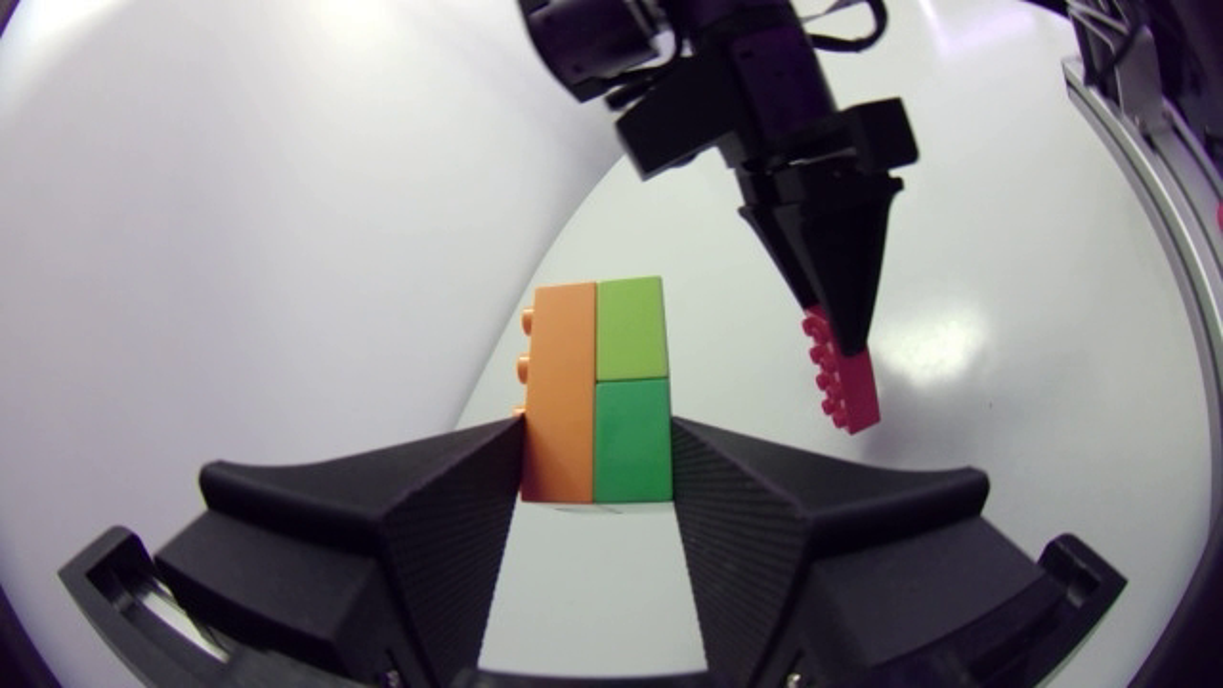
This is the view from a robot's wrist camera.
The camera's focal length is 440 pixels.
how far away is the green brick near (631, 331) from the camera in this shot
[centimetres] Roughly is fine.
~11 centimetres
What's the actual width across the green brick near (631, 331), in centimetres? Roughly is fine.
~2 centimetres
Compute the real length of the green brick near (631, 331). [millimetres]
~27 millimetres
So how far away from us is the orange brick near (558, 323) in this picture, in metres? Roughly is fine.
~0.12 metres
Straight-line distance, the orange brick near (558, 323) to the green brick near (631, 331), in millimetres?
~20 millimetres
